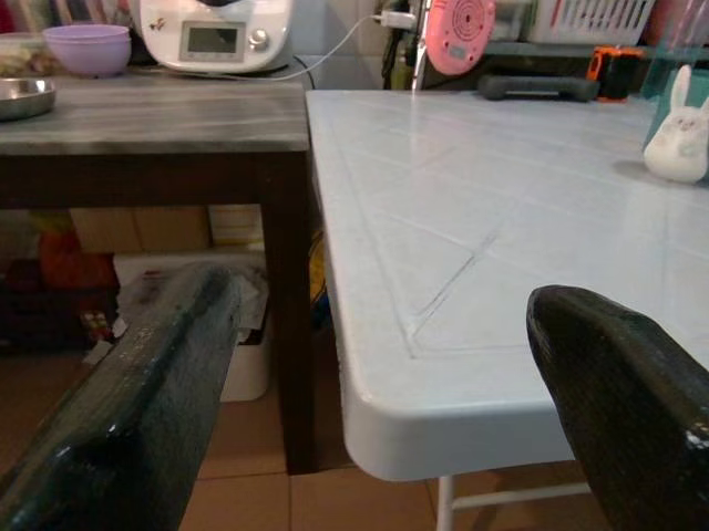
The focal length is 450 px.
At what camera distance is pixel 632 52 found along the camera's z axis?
77.6 cm

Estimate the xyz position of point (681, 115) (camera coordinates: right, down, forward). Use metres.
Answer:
(0.297, -0.135, 0.409)

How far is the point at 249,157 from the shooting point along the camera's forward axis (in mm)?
552

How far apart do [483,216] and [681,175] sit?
0.228 meters

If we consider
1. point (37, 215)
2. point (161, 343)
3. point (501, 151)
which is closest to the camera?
point (161, 343)

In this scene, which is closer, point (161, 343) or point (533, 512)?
point (161, 343)

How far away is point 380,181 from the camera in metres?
0.411

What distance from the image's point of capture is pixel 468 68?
31.18 inches

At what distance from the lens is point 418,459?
18.8cm

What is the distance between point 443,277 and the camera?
269 millimetres

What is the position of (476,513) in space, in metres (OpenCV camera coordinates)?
(0.234, 0.494, 0.875)

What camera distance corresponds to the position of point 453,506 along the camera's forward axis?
0.745 metres

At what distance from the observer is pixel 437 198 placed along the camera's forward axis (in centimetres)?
37.9

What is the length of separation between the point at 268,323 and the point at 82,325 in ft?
1.839

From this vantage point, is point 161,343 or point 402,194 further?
point 402,194

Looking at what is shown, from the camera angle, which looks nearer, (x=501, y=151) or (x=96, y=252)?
(x=501, y=151)

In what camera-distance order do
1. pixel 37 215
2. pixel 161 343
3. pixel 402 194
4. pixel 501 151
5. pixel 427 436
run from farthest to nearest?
pixel 37 215
pixel 501 151
pixel 402 194
pixel 427 436
pixel 161 343

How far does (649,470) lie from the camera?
6.4 centimetres

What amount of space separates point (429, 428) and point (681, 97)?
417mm

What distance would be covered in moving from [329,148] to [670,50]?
2.369 ft

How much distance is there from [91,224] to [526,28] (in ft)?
3.372

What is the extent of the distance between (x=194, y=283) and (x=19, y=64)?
40.36 inches

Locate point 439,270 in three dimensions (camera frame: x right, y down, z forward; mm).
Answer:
(50, 4, 275)
